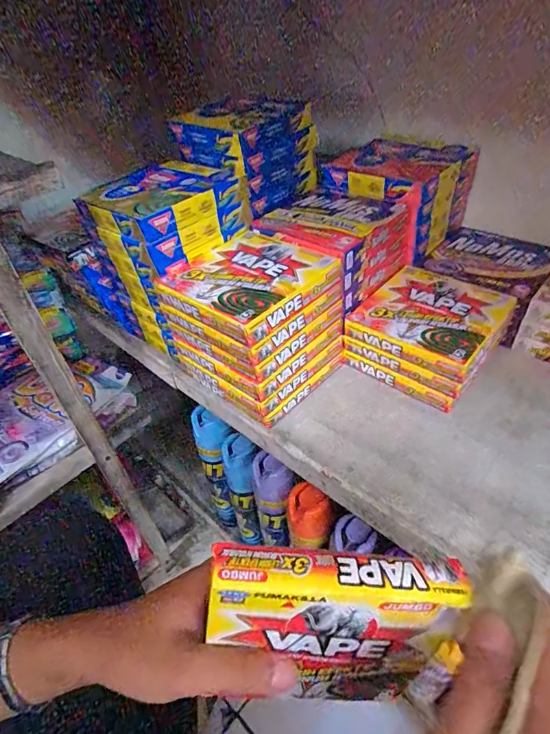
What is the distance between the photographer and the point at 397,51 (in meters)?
0.510

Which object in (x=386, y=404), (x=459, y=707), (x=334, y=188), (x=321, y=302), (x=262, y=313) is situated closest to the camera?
(x=459, y=707)

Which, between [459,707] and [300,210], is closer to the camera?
[459,707]

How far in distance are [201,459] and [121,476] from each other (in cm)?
12.7

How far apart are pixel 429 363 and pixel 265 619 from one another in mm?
278

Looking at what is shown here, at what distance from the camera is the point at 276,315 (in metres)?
0.351

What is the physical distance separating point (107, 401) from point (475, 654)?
517 mm

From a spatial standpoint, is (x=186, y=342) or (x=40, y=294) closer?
(x=186, y=342)

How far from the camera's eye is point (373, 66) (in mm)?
513

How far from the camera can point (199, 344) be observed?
0.412 meters

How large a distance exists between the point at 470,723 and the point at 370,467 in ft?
0.719

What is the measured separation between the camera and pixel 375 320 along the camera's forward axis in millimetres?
437

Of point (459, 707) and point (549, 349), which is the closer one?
point (459, 707)

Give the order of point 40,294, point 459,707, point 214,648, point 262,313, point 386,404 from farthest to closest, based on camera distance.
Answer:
point 40,294 → point 386,404 → point 262,313 → point 214,648 → point 459,707

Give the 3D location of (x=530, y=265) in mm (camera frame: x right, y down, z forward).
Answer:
(312, -124, 494)

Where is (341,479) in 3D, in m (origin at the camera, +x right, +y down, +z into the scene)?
(0.060, 0.101, 0.365)

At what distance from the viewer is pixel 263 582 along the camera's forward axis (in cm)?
19.6

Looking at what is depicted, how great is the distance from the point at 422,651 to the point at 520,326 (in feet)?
1.195

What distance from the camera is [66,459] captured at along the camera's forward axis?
1.773 feet

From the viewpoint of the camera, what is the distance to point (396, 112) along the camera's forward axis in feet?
1.881

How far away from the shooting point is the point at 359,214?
1.498 ft

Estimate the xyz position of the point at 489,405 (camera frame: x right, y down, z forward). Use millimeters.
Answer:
(222, 40, 418)

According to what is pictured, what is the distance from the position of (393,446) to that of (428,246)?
0.285 m
